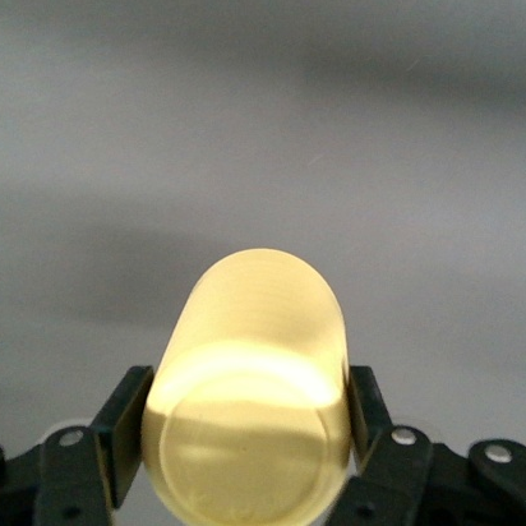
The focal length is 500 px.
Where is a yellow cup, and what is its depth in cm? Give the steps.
Position in the image: (245, 427)
Edges: (152, 387), (345, 387)
Size in the image = 345 - 152 = 193 px
True size ≈ 5.2 cm
Distance from the camera = focal length * true size / size in the image = 500 * 5.2 / 193 = 13.5 cm
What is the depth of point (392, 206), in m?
0.418
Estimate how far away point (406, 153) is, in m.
0.410
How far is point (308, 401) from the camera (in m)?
0.127
